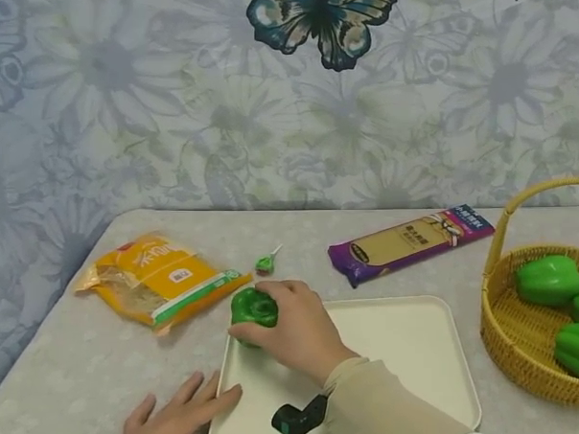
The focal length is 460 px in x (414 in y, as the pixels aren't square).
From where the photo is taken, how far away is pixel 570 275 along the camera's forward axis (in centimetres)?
59.1

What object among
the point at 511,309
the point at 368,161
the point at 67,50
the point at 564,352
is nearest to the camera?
the point at 564,352

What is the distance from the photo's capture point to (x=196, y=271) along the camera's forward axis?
0.716m

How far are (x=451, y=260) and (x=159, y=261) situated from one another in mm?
436

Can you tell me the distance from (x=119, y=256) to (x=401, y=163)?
468 millimetres

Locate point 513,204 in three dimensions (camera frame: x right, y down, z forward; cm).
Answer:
(27.1, -1.5, 52.1)

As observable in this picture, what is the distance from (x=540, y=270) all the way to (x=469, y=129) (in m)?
0.291

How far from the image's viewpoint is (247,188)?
870 millimetres

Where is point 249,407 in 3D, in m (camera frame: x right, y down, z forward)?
(-0.040, 0.240, 0.571)

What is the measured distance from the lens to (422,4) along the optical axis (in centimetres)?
62.0

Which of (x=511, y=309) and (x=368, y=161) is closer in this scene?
(x=511, y=309)

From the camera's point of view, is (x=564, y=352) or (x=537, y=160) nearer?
(x=564, y=352)

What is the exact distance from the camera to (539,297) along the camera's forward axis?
0.628 m

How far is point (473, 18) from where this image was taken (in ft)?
1.984

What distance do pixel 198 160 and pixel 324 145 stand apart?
0.709ft

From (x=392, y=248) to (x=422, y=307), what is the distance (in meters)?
0.126

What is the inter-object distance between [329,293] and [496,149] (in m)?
0.408

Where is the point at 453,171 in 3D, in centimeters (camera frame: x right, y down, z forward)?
(29.7, -9.1, 80.6)

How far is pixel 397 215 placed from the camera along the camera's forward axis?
85.4 centimetres

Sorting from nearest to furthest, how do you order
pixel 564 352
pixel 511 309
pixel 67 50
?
pixel 564 352, pixel 511 309, pixel 67 50

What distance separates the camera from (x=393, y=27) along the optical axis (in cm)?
64.6

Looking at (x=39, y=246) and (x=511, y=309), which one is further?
(x=39, y=246)

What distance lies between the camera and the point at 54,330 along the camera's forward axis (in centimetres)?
71.1
